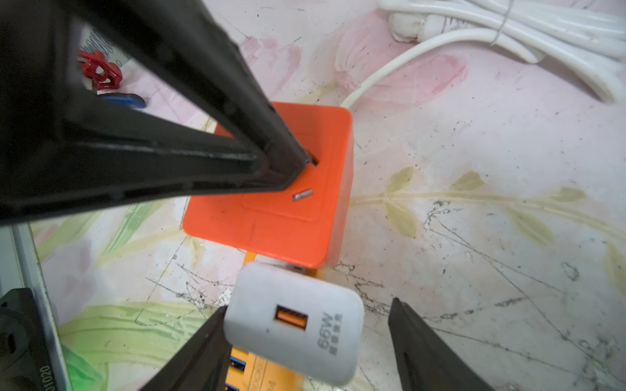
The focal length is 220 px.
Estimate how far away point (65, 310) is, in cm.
19.3
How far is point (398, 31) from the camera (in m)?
0.196
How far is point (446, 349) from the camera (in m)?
0.066
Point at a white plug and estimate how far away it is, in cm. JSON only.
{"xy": [294, 316], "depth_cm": 8.0}
